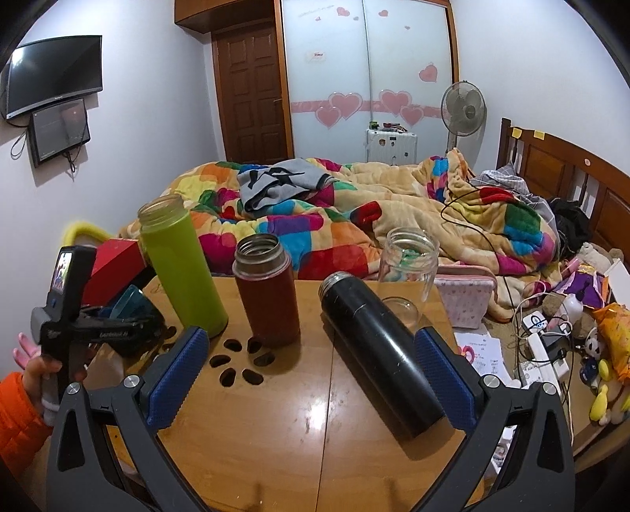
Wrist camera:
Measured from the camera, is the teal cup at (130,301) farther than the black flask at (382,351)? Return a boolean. True
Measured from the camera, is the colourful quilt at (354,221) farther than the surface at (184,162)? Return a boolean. False
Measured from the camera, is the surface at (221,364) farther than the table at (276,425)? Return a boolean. True
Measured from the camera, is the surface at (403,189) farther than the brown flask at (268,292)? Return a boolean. True
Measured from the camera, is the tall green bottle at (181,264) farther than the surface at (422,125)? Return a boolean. False
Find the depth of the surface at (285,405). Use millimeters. 219 mm.
